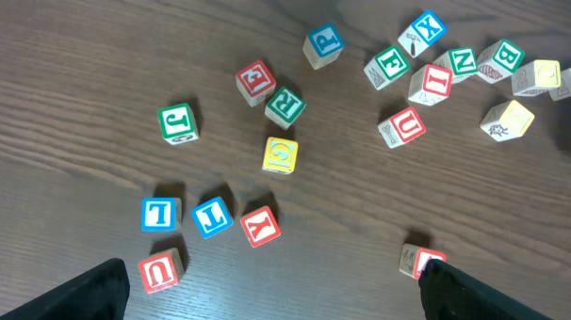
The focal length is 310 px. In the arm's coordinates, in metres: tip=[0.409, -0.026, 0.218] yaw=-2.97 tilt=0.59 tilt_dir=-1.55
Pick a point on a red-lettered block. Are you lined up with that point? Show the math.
Red-lettered block: at (260, 225)
Where the gripper would land: (249, 231)
Error right in the image ≈ 0.010 m
Error up in the image ≈ 0.005 m
Image right, in the arm's axes = (cos(yaw), sin(yaw)) = (cos(-2.97), sin(-2.97)) = (-0.985, -0.171)
Image up, in the arm's axes = (-sin(yaw), cos(yaw)) = (0.171, -0.985)
Move = error right · image right + error up · image up = 0.010 · (-0.985, -0.171) + 0.005 · (0.171, -0.985) = (-0.009, -0.007) m
New position = tip + move = (0.409, -0.026) + (-0.009, -0.007) = (0.400, -0.033) m
Distance to move = √((-0.009)² + (-0.007)²) = 0.011 m
Lined up (within 0.02 m)? 0.011 < 0.02, so yes
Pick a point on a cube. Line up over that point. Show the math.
Cube: at (387, 66)
Where the gripper would land: (249, 231)
Error right in the image ≈ 0.137 m
Error up in the image ≈ 0.167 m
Image right, in the arm's axes = (cos(yaw), sin(yaw)) = (cos(-2.97), sin(-2.97)) = (-0.985, -0.171)
Image up, in the arm's axes = (-sin(yaw), cos(yaw)) = (0.171, -0.985)
Move = error right · image right + error up · image up = 0.137 · (-0.985, -0.171) + 0.167 · (0.171, -0.985) = (-0.106, -0.188) m
New position = tip + move = (0.409, -0.026) + (-0.106, -0.188) = (0.303, -0.214) m
Distance to move = √((-0.106)² + (-0.188)²) = 0.216 m
Lined up to begin with (within 0.02 m)? 0.216 ≥ 0.02, so no
